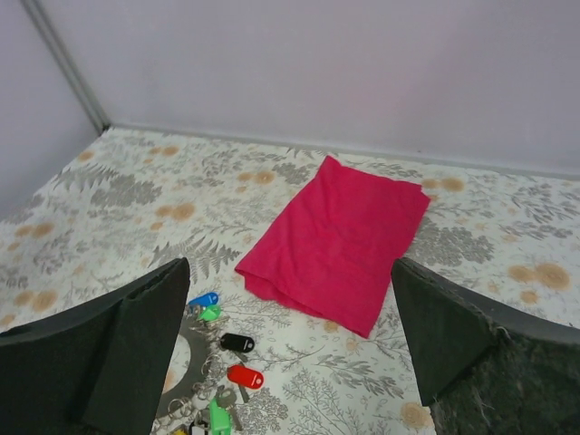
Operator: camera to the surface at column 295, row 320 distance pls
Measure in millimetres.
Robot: About 496 millimetres
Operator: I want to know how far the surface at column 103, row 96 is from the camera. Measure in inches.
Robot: About 35.5 inches
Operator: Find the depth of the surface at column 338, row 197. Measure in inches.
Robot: About 24.9 inches
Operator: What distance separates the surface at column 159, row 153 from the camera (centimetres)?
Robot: About 81.7 centimetres
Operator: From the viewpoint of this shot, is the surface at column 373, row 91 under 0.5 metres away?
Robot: No
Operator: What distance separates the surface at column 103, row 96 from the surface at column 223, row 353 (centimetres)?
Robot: About 76.5 centimetres
